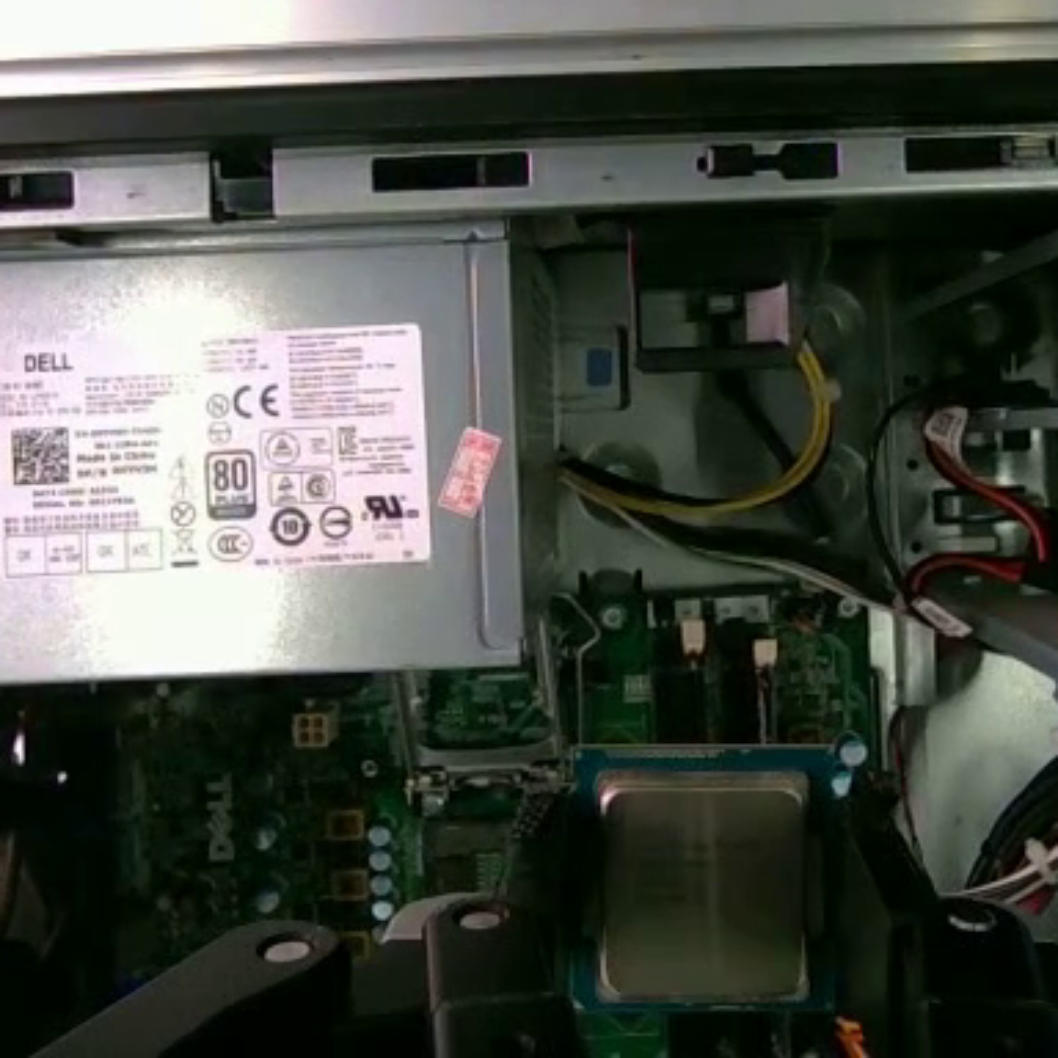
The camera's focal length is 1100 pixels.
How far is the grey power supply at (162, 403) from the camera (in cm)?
19.8
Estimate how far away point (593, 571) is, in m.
0.345
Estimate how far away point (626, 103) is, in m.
0.183
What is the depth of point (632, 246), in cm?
19.8
